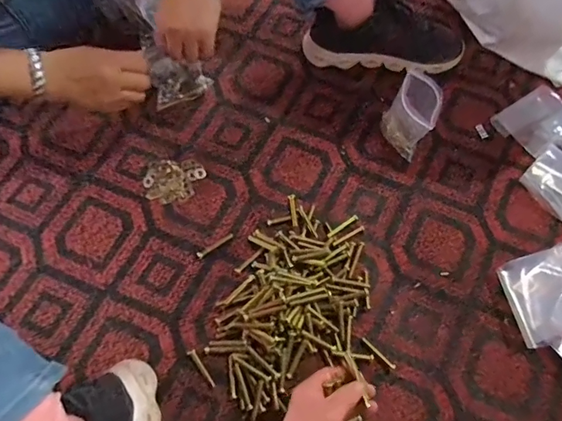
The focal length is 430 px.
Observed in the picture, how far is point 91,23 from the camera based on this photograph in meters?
0.703

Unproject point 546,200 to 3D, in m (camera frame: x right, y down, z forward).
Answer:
(0.386, -0.015, 0.586)

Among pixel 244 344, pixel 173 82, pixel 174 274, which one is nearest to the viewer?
pixel 244 344

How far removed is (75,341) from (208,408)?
0.191 meters

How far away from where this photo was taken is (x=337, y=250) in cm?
58.0

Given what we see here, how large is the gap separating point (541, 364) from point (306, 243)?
338mm

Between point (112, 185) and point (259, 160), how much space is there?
0.702ft

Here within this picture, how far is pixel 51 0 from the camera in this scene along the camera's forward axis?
2.171ft

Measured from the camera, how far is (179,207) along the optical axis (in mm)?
639

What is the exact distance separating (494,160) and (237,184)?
39.2 cm

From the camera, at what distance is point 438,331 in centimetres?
54.6

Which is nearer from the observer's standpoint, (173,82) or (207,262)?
(207,262)

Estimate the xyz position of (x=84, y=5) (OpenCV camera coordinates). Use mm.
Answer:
(-288, -305, 688)

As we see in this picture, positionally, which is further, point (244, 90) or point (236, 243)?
point (244, 90)

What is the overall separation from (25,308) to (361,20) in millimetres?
614

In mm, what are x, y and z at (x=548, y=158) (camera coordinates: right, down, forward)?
(401, -78, 605)

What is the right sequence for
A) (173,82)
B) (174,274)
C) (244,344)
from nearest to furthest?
(244,344)
(174,274)
(173,82)

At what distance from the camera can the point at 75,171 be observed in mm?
680

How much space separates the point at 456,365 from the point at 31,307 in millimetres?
552

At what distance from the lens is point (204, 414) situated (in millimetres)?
531

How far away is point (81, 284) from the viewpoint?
1.998 feet

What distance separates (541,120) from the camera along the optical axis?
2.100ft
